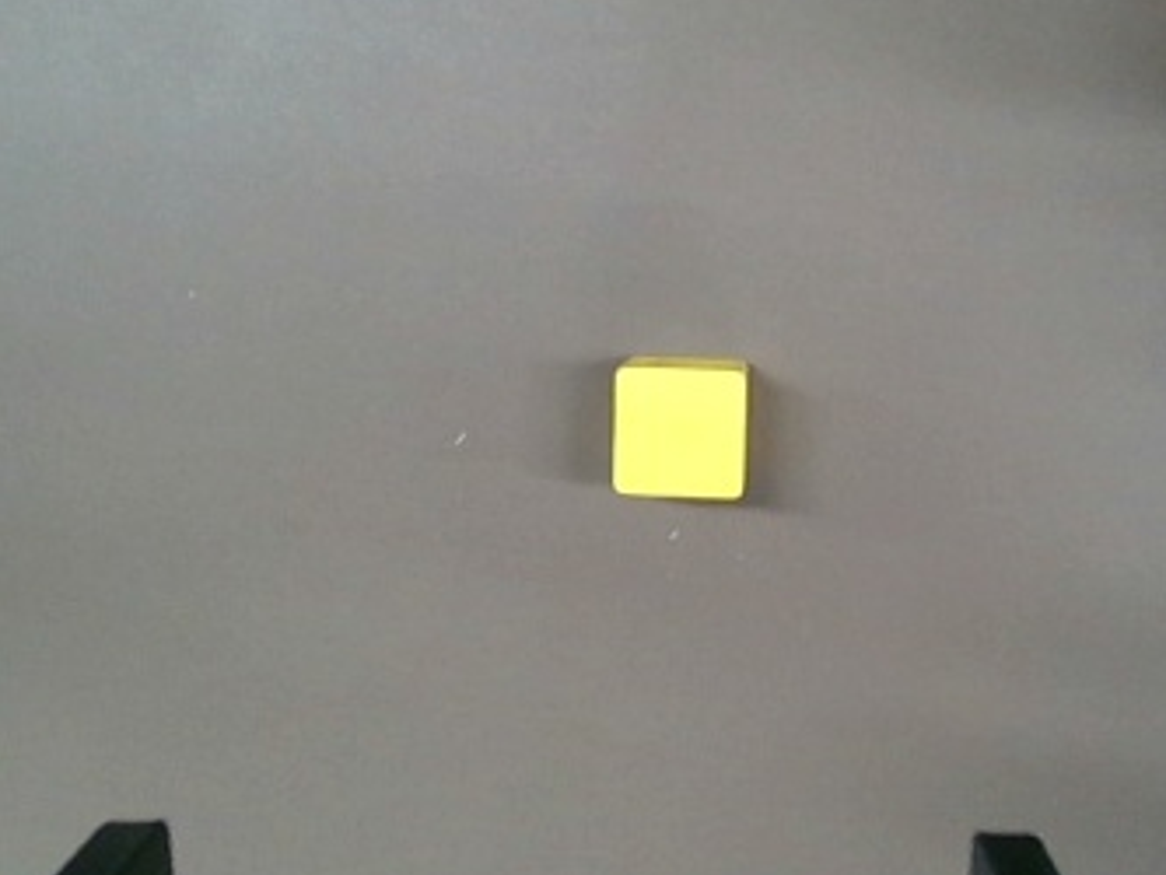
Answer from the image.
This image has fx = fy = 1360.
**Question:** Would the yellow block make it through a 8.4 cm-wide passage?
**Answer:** Yes

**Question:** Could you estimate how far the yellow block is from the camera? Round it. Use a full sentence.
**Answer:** The picture puts the yellow block at a depth of 52 cm.

